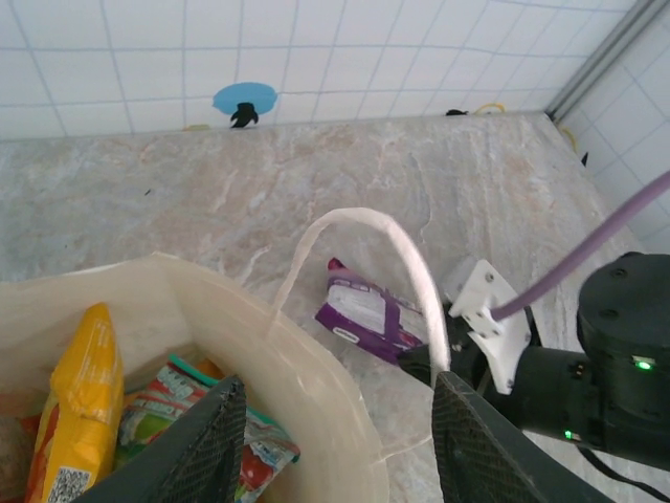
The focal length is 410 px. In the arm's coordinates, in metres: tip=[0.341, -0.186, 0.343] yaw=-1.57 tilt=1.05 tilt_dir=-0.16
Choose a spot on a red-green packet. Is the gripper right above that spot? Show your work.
Red-green packet: at (168, 409)
Going straight down, the gripper lands at: (257, 463)
Gap right in the image: about -0.062 m
Gap up in the image: about 0.034 m
Image right, in the arm's axes = (cos(yaw), sin(yaw)) = (cos(-1.57), sin(-1.57)) = (0.001, -1.000)
Image up, in the arm's axes = (-sin(yaw), cos(yaw)) = (1.000, 0.001)
Move = gap right * image right + gap up * image up = -0.062 * (0.001, -1.000) + 0.034 * (1.000, 0.001) = (0.034, 0.062) m
Goal = tip + move = (0.341, -0.186) + (0.034, 0.062) = (0.375, -0.124) m
Length of the move = sqrt(0.034^2 + 0.062^2) = 0.071 m
Lined up (within 0.02 m)? 0.071 >= 0.02, so no
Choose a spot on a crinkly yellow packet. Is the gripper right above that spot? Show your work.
Crinkly yellow packet: at (79, 398)
Going straight down, the gripper lands at: (257, 463)
Gap right in the image: about -0.093 m
Gap up in the image: about 0.021 m
Image right, in the arm's axes = (cos(yaw), sin(yaw)) = (cos(-1.57), sin(-1.57)) = (0.001, -1.000)
Image up, in the arm's axes = (-sin(yaw), cos(yaw)) = (1.000, 0.001)
Move = gap right * image right + gap up * image up = -0.093 * (0.001, -1.000) + 0.021 * (1.000, 0.001) = (0.021, 0.093) m
Goal = tip + move = (0.341, -0.186) + (0.021, 0.093) = (0.362, -0.093) m
Length of the move = sqrt(0.021^2 + 0.093^2) = 0.095 m
Lined up (within 0.02 m)? 0.095 >= 0.02, so no
